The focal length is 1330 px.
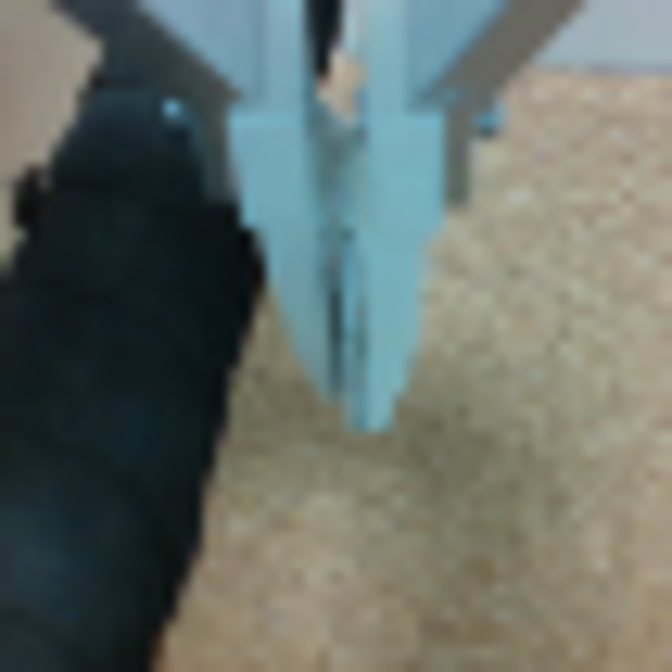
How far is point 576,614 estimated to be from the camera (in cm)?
29.6

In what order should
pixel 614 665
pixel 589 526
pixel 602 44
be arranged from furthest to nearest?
pixel 602 44 > pixel 589 526 > pixel 614 665

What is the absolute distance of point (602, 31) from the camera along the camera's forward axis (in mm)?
425

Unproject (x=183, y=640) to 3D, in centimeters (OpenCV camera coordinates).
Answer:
(-3.4, 6.8, 29.7)

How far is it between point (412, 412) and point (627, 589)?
7.1 cm

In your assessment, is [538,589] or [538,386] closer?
[538,589]

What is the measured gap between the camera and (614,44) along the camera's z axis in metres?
0.426

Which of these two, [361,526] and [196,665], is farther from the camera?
[361,526]

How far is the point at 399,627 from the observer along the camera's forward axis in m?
0.297

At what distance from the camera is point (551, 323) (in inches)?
14.01

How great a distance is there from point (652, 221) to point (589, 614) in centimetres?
13.1

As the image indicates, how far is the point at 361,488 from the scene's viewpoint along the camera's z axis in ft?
1.059

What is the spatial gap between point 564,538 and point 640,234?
0.351ft

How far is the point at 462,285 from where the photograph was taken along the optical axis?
367mm

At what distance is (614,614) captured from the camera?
0.296 m

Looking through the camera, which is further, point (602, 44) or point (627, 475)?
point (602, 44)

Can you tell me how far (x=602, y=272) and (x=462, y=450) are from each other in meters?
0.073

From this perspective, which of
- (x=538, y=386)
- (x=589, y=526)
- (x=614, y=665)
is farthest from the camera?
(x=538, y=386)

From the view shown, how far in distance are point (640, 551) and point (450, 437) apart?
0.180 feet

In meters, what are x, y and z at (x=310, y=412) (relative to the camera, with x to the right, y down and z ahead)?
(-0.006, 0.019, 0.340)

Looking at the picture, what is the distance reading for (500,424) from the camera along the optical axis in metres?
0.333

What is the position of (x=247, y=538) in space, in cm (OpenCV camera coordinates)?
(-2.1, 4.8, 31.5)

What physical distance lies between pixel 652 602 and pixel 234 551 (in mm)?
97
